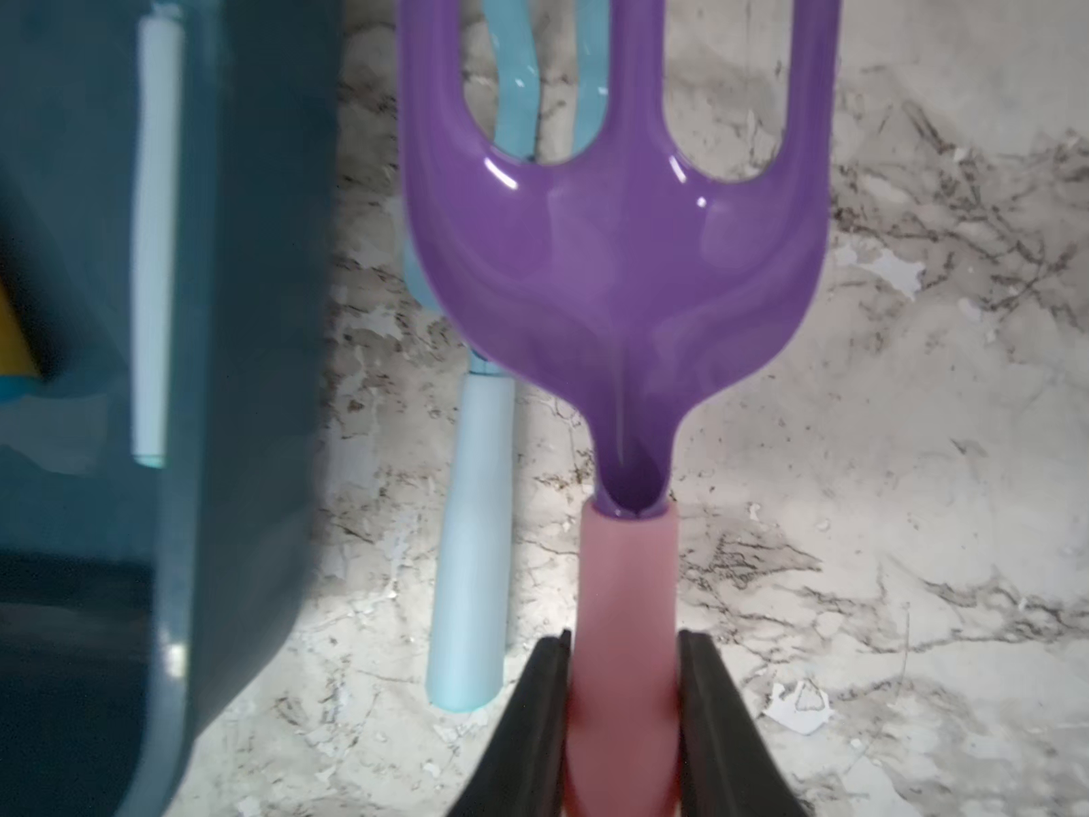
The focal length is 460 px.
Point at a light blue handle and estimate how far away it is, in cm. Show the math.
Pixel: (469, 619)
Edge pixels: (441, 539), (510, 545)
Apparent span = √((510 − 441)² + (545 − 539)²) = 69 px
True span ≈ 2.2 cm
Distance from the camera = focal length × true span / apparent span = 460 × 2.2 / 69 = 14.7 cm
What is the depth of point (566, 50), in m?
0.154
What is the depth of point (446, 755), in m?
0.173
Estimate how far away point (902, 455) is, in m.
0.167
